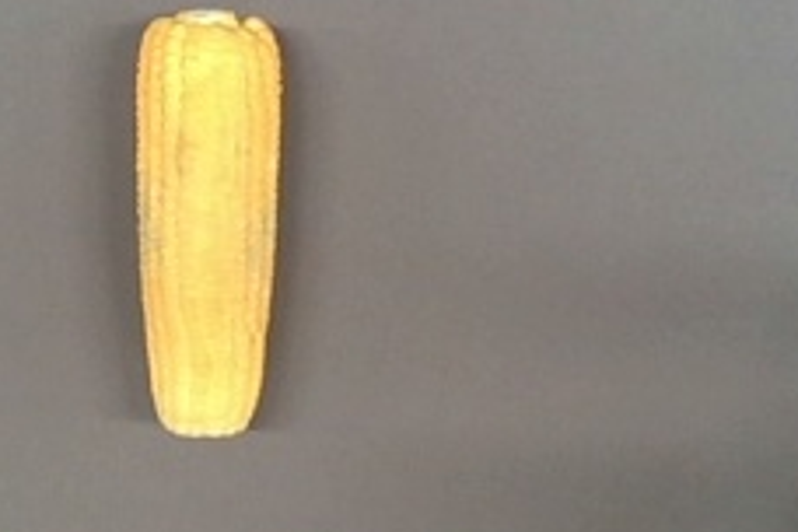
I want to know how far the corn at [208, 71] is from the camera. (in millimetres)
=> 459
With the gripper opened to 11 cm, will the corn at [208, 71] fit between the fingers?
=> Yes.
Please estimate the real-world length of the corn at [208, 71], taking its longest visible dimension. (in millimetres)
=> 153
